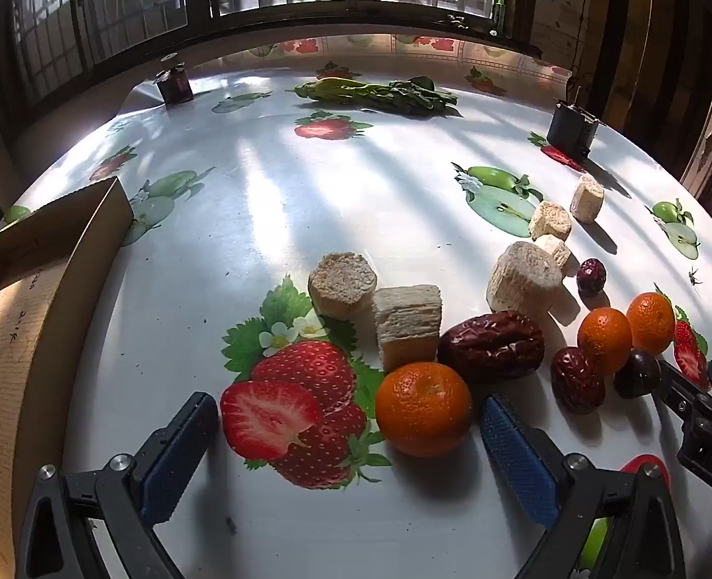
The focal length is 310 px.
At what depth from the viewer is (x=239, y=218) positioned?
17.8 centimetres

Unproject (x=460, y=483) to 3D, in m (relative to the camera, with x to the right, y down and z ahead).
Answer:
(0.038, 0.068, 0.090)

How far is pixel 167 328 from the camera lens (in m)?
0.13

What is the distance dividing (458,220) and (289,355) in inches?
4.99

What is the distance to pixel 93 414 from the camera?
9.6cm

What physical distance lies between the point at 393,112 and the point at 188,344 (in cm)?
30.7

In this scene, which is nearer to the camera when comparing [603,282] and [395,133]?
[603,282]

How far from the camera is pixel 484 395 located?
112 mm

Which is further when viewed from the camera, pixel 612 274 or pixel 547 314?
pixel 612 274

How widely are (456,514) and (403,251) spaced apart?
125 mm

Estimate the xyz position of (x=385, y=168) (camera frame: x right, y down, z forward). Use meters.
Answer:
(0.022, -0.089, 0.215)

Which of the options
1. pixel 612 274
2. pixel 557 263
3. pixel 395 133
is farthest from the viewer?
pixel 395 133

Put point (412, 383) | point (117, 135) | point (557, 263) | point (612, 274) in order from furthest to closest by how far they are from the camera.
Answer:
point (117, 135) > point (612, 274) > point (557, 263) > point (412, 383)

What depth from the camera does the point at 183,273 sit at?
149 millimetres

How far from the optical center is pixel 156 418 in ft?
0.33

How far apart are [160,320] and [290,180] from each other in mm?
127

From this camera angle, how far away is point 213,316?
0.13 meters

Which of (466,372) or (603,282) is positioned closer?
(466,372)

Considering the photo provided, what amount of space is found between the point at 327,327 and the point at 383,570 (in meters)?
0.10

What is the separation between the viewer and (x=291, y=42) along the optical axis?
42.4 cm

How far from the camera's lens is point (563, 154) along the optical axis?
0.28 metres

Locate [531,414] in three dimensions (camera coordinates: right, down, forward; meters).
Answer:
(0.073, 0.051, 0.106)

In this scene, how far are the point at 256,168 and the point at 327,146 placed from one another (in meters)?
0.06
